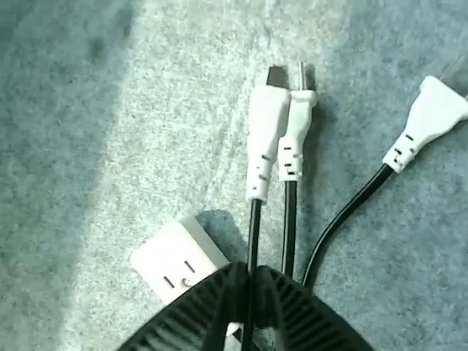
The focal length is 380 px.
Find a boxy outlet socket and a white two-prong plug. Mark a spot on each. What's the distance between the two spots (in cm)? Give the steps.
Boxy outlet socket: pixel (172, 259), depth ~ 16.8 cm
White two-prong plug: pixel (266, 127), depth ~ 17.3 cm
Difference across the image ~ 7.3 cm
Depth difference = 17.3 - 16.8 = 0.5 cm
Straight-line distance = sqrt(difference across the image**2 + depth difference**2) = sqrt(7.3**2 + 0.5**2) = 7.3 cm
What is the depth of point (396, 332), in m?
0.18
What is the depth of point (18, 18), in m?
0.21
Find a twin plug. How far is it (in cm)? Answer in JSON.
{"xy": [295, 130], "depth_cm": 17.3}
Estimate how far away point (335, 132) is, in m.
0.18
